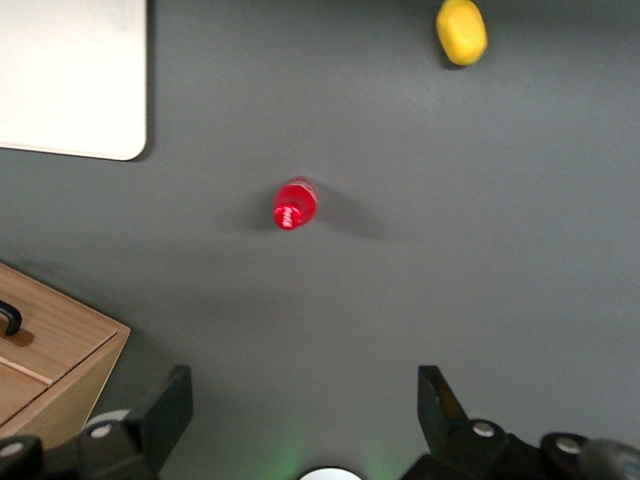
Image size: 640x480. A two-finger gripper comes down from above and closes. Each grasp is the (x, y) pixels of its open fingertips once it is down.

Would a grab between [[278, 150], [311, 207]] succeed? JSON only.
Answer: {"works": false, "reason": "slips"}

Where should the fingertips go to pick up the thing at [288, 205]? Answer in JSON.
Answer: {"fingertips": [[273, 195], [315, 217]]}

